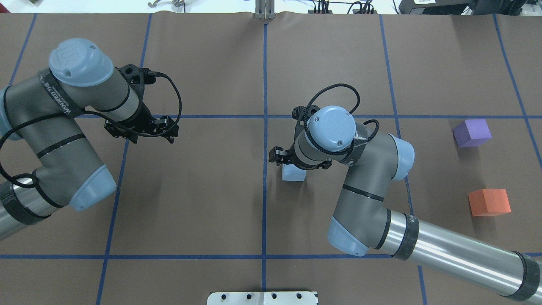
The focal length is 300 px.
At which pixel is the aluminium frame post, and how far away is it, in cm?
(264, 9), 99.1 cm
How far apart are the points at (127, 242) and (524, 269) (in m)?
0.828
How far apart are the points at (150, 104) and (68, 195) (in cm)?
48.7
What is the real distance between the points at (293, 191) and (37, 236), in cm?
67.5
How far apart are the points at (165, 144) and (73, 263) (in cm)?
37.4
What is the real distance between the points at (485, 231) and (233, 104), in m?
0.786
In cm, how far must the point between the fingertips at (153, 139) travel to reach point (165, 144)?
12.0
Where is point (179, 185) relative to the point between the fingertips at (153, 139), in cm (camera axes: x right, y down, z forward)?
4.0, 12.5, 8.0
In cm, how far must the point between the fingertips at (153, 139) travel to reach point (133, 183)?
17.0
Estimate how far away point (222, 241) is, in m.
0.767
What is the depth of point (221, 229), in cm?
78.2
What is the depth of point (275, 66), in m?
0.970
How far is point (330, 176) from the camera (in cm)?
83.5
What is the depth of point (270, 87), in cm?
93.7
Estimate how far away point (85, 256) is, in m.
0.751
